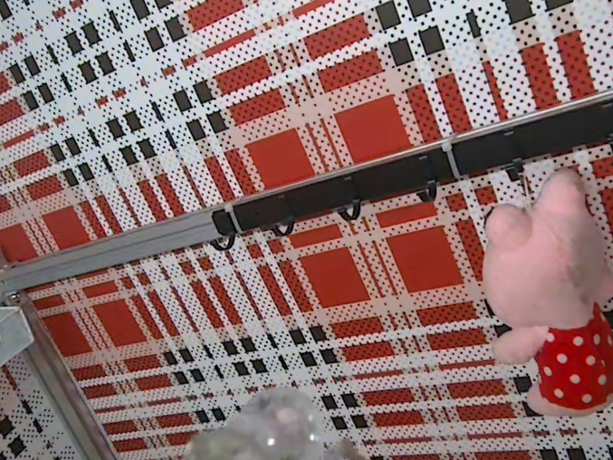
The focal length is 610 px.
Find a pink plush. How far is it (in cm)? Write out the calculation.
Location: (547, 269)
Opposite edges: (538, 195), (566, 413)
Apparent size = √((566 - 538)² + (413 - 195)²) = 220 px
True size ≈ 18.3 cm
Depth = focal length × true size / apparent size = 610 × 18.3 / 220 = 50.7 cm
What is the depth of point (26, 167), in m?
0.823
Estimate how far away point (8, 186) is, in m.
0.852
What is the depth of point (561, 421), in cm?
69.1
